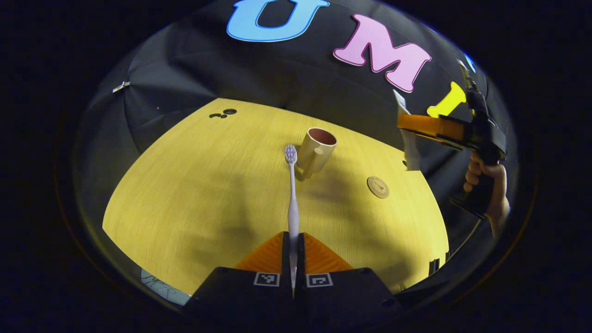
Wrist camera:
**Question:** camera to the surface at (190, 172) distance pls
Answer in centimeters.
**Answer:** 26.0 cm.

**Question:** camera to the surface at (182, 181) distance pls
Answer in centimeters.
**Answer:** 23.9 cm.

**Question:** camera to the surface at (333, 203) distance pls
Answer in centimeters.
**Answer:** 32.0 cm.

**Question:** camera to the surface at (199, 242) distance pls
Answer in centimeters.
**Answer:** 17.3 cm.

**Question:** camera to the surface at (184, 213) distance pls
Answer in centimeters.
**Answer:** 19.7 cm.

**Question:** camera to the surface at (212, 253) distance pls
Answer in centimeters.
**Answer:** 16.9 cm.

